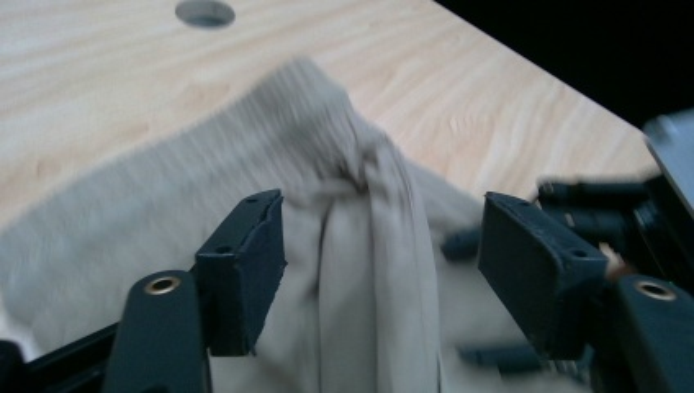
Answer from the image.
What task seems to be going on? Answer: Handling or folding a piece of fabric
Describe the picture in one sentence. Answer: A robot gripper's dark jaws are around a bunched-up grey fabric item on a light wood-grain surface, with another dark mechanical device at the right.
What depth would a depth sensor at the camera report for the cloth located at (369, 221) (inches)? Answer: about 8 inches
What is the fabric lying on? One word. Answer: Table
